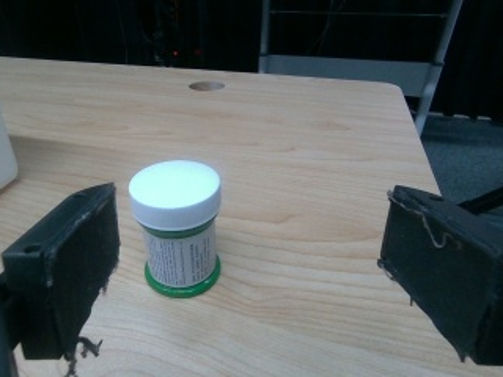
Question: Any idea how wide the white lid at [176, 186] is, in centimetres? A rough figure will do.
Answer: The white lid at [176, 186]: about 4 cm.

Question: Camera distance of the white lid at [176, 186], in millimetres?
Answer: Roughly 149 mm.

